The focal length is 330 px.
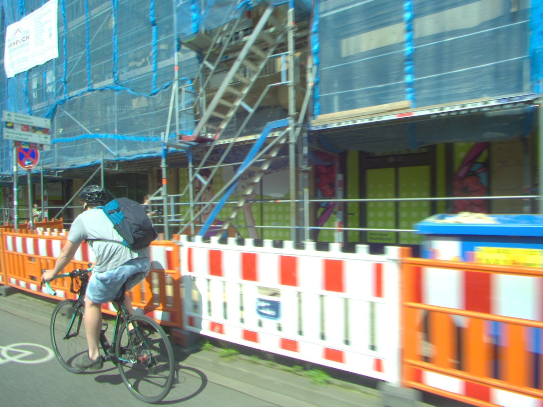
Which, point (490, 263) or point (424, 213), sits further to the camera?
point (424, 213)

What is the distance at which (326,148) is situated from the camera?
20.6 ft

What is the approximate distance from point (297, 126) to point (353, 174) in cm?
339

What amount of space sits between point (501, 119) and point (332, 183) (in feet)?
12.7

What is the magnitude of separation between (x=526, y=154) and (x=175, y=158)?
7500 mm

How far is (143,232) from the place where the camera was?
2466 mm

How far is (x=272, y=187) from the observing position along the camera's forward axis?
8.89 metres

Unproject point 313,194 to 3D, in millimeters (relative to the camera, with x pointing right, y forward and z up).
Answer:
(1011, 8086, 208)

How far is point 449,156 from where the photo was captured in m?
6.76

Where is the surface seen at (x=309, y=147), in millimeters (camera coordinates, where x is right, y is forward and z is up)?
(656, 5877, 941)

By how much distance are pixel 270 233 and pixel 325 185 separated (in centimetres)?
197

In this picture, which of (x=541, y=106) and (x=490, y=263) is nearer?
(x=490, y=263)

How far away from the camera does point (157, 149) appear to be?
804 centimetres

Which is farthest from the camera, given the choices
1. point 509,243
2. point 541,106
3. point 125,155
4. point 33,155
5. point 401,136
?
point 125,155

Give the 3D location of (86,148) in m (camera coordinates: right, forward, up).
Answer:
(-5.30, 9.48, 1.52)

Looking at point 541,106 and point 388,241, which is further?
point 388,241

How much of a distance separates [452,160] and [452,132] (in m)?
2.08

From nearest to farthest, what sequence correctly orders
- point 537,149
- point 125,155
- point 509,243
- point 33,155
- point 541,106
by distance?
point 509,243
point 541,106
point 537,149
point 33,155
point 125,155

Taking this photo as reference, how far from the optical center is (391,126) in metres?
5.27

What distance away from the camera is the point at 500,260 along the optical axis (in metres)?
2.60

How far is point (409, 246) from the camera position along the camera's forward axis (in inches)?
301

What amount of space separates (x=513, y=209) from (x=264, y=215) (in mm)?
5425

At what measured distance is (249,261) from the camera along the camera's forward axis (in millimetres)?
8505
